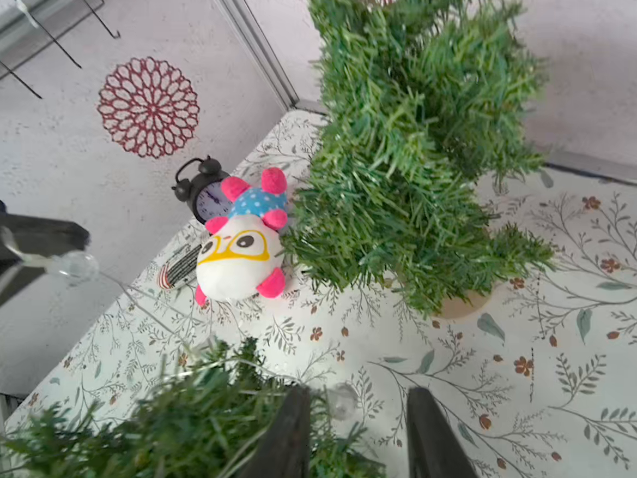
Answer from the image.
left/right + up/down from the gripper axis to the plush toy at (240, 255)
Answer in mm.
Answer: The gripper should go 160mm left and 189mm down.
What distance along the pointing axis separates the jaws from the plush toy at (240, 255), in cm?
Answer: Something like 34.2cm.
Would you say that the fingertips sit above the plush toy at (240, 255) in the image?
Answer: No.
